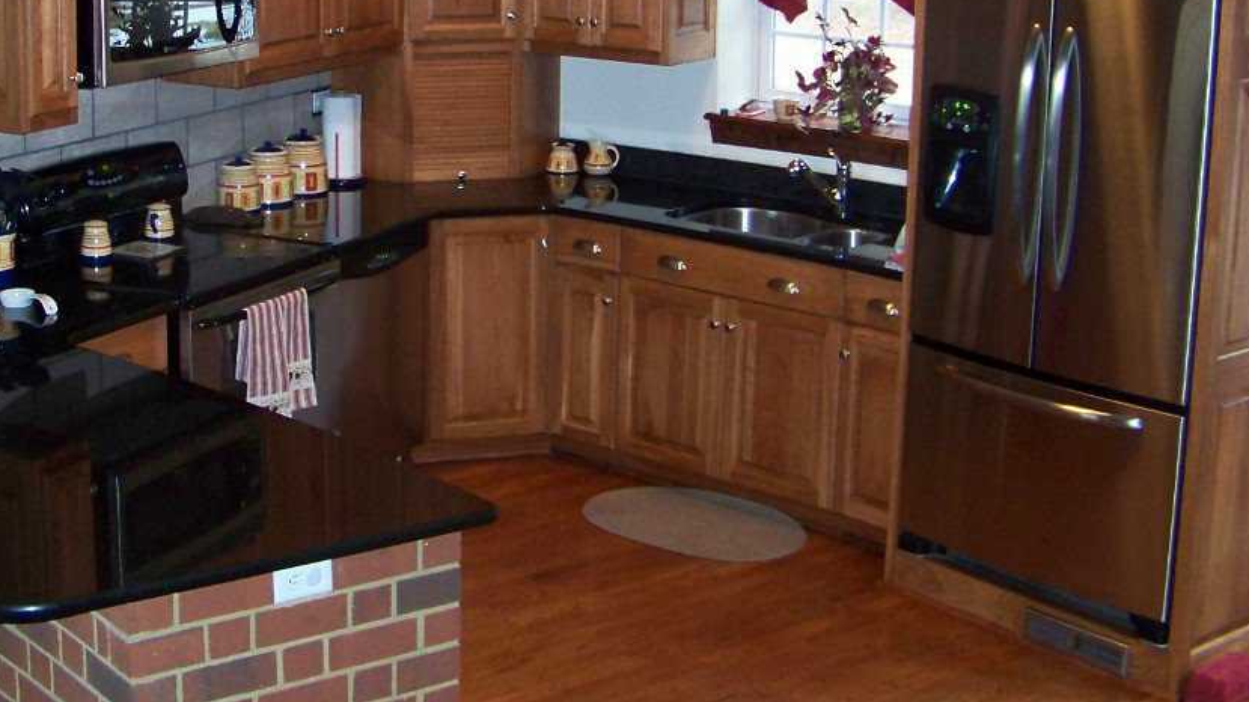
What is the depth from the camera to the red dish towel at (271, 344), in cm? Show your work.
Edge pixels: (275, 295), (285, 416)
True size parallel to the image plane ~ 35.5 cm
Apparent size = sqrt((285 - 275)**2 + (416 - 295)**2) = 121 px
Focal length ~ 1880 px
Distance from the camera = focal length * true size / apparent size = 1880 * 35.5 / 121 = 551.6 cm
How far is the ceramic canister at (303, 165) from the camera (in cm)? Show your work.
Edge pixels: (301, 132), (310, 198)
True size parallel to the image plane ~ 22.4 cm
Apparent size = sqrt((310 - 301)**2 + (198 - 132)**2) = 67 px
Distance from the camera = focal length * true size / apparent size = 1880 * 22.4 / 67 = 628.5 cm
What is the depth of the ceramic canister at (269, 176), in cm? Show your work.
Edge pixels: (265, 144), (281, 207)
True size parallel to the image plane ~ 21.2 cm
Apparent size = sqrt((281 - 265)**2 + (207 - 144)**2) = 65 px
Distance from the camera = focal length * true size / apparent size = 1880 * 21.2 / 65 = 613.2 cm
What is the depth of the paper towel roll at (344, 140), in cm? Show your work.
Edge pixels: (340, 92), (343, 188)
True size parallel to the image plane ~ 32.7 cm
Apparent size = sqrt((343 - 340)**2 + (188 - 92)**2) = 96 px
Distance from the camera = focal length * true size / apparent size = 1880 * 32.7 / 96 = 640.4 cm
